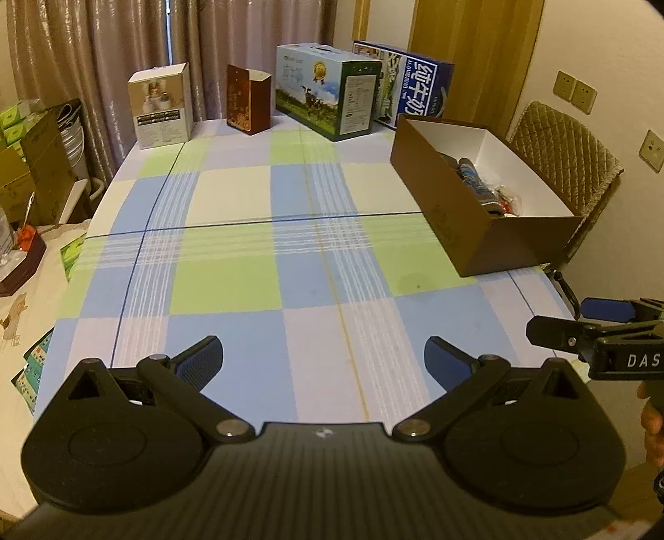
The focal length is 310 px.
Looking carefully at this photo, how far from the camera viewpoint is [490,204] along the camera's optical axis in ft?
1.589

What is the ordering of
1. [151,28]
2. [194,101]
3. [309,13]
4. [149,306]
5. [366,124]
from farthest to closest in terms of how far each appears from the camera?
[194,101] → [309,13] → [151,28] → [366,124] → [149,306]

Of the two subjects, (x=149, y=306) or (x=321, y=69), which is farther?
(x=321, y=69)

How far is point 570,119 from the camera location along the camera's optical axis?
0.644 meters

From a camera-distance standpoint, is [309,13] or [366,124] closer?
[366,124]

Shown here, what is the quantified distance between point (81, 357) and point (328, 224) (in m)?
0.415

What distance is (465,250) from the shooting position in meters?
0.419

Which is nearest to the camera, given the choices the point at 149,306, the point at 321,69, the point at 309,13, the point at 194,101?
the point at 149,306

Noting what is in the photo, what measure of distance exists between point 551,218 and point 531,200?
0.179 m

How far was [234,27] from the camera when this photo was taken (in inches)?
43.67

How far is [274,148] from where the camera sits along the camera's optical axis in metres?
0.654

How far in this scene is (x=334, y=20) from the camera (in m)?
1.180

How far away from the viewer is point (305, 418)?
28.4cm

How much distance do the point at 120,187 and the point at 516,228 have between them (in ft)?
2.334

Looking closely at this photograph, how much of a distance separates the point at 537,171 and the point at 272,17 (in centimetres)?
134.8

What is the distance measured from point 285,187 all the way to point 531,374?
0.525 meters

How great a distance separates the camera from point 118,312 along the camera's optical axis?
0.342m

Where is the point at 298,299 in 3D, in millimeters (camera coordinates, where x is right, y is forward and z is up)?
(-35, 390, -44)

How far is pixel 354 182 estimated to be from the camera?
0.583 m

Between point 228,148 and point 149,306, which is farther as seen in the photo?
point 228,148

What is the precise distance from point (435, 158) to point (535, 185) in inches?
9.75

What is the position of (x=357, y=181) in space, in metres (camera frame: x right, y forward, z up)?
(0.061, 0.587, 0.161)

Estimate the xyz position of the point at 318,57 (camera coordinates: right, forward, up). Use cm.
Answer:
(-1.7, 58.8, 46.5)
